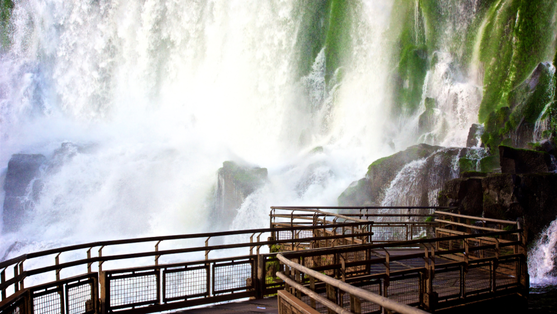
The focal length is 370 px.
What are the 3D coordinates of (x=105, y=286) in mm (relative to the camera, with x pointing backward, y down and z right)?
(-5723, 2007, -2676)

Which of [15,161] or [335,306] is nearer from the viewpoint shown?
[335,306]

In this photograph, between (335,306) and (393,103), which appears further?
(393,103)

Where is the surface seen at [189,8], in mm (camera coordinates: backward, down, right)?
(-54125, -21757, -12981)

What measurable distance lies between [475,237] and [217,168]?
35589mm

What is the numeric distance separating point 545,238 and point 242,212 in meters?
22.0

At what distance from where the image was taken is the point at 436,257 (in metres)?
10.5

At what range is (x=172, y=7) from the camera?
54438 mm

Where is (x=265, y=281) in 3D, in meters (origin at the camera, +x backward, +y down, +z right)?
(-6.66, 2.24, -0.24)

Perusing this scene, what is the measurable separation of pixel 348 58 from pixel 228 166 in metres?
24.1

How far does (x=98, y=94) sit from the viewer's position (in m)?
58.0

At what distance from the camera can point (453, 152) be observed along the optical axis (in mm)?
21328

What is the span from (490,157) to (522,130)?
3229 mm

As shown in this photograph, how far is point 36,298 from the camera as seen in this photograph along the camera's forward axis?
4.92 m

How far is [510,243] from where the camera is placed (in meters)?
7.45

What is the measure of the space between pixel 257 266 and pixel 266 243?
435mm

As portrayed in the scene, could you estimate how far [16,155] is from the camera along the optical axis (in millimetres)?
45812

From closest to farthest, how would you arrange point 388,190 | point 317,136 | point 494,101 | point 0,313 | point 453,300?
1. point 0,313
2. point 453,300
3. point 388,190
4. point 494,101
5. point 317,136

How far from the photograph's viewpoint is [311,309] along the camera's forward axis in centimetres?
353

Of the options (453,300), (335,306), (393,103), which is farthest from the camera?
(393,103)

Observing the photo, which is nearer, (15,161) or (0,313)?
(0,313)

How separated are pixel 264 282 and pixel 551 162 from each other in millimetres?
16596

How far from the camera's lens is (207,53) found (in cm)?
5619
